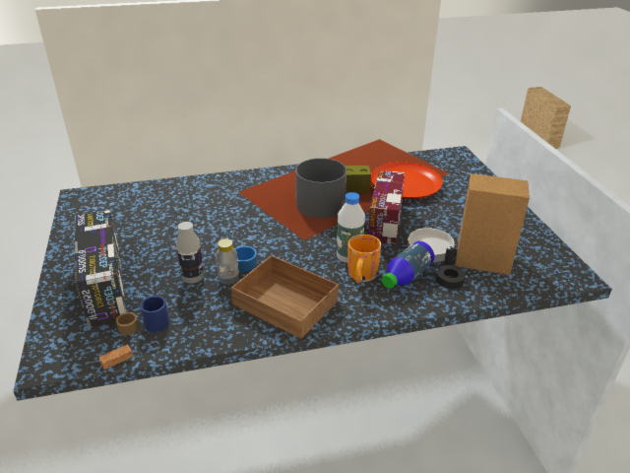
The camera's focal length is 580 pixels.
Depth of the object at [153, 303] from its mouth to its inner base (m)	0.049 metres
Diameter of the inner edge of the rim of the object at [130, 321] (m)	0.032 metres
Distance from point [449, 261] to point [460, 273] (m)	0.045 metres
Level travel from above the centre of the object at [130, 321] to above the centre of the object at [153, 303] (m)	0.054 metres
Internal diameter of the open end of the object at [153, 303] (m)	0.041 metres
